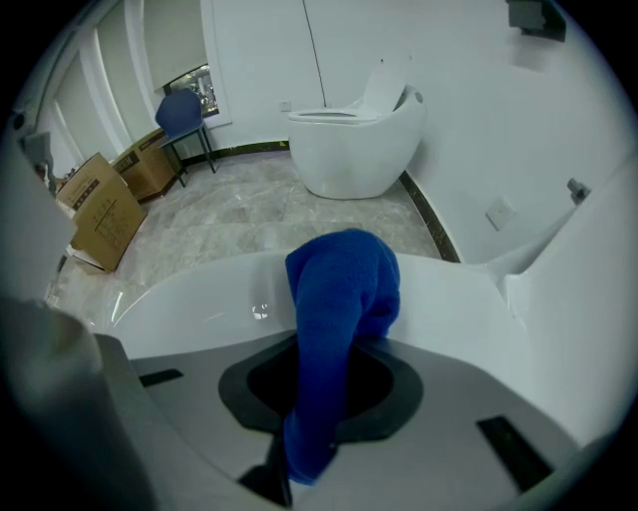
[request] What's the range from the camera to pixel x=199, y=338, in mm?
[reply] I'd say 110 mm.
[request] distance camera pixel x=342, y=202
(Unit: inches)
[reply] Around 33.0 in.
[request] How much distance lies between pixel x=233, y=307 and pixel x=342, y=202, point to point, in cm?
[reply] Roughly 83.9 cm.
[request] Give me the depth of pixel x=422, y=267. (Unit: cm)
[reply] It's 10.9 cm away.
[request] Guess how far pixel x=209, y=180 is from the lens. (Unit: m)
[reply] Maybe 1.027 m.
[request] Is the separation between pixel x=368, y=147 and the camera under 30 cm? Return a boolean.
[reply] False
